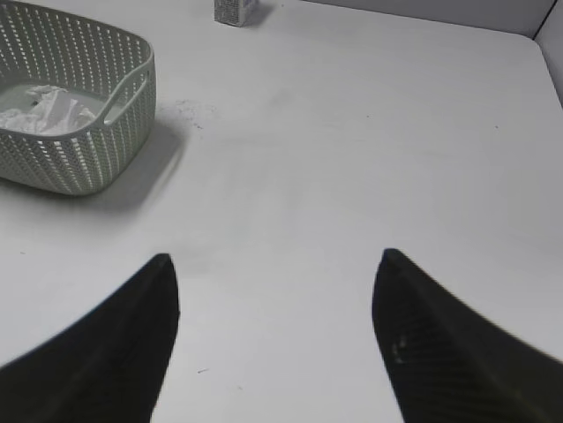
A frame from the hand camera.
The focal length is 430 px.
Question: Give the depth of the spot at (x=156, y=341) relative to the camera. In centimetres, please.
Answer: It's roughly 10.1 centimetres from the lens.

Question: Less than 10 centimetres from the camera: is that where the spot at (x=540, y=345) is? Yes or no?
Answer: no

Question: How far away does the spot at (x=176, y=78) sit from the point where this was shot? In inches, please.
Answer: About 19.4 inches.

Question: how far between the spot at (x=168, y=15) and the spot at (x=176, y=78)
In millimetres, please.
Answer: ~136 millimetres

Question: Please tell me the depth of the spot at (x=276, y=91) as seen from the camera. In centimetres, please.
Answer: 49.0 centimetres.

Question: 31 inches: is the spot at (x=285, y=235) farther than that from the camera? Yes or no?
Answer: no

